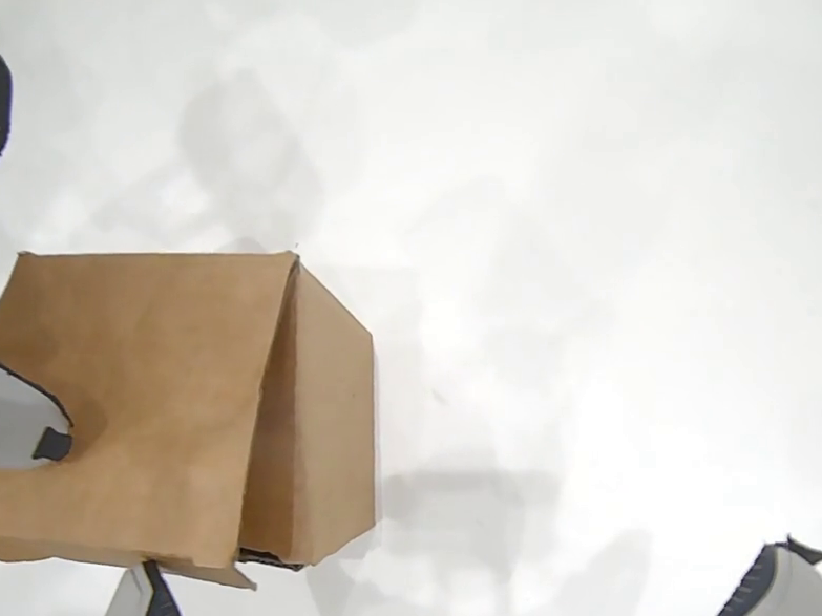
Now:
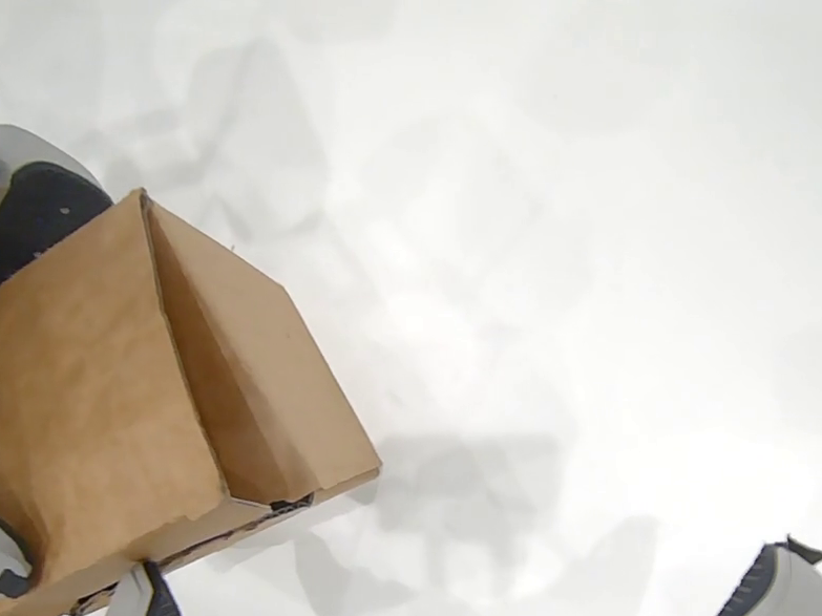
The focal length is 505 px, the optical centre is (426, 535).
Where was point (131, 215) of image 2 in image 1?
moved
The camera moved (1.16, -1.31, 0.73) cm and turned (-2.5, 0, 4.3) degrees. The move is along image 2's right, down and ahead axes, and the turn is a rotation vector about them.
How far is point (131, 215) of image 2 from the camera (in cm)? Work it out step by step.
Same point in image 1: it moved, so can't triangulate
Estimated depth ≈ 10.8 cm
